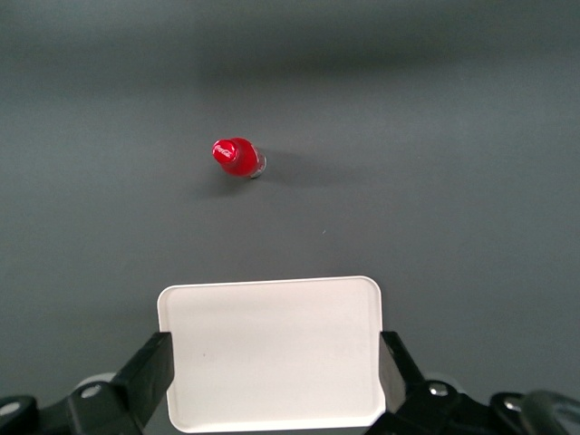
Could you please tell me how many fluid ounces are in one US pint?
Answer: There are 16 US fluid ounces in one US pint.
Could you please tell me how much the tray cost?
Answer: I'm sorry, but I can't tell the tray's price from a photo.
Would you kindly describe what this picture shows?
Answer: A white tray sits between two black gripper fingers on a dark grey surface, with a small red bottle-like object lying or standing beyond it.
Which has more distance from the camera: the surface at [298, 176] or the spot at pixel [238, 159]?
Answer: surface at [298, 176]
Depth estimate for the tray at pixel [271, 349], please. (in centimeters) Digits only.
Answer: 59.1
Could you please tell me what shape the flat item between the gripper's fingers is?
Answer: It is a rectangle with rounded corners.
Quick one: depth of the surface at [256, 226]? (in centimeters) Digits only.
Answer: 58.0
